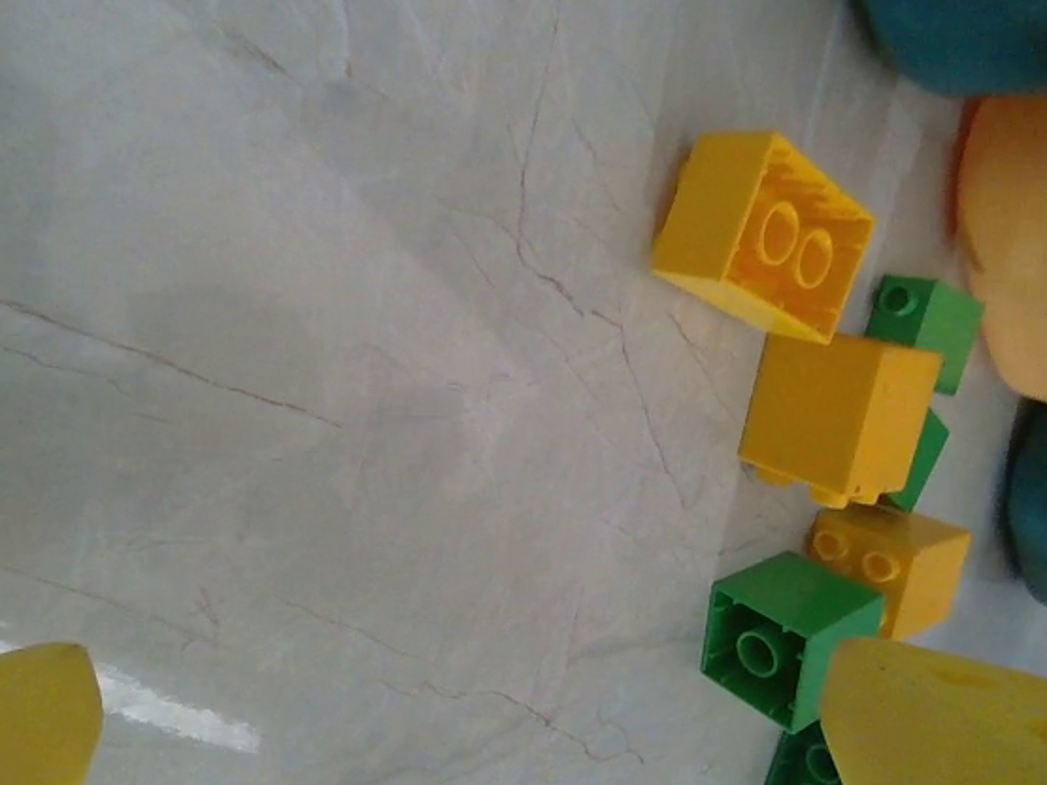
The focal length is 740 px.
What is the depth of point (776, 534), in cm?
23.0
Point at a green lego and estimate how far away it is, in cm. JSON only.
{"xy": [780, 614], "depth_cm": 20.2}
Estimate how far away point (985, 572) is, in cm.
34.5
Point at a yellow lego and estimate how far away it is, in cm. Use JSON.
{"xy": [763, 238], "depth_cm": 16.2}
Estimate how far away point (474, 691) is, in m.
0.172
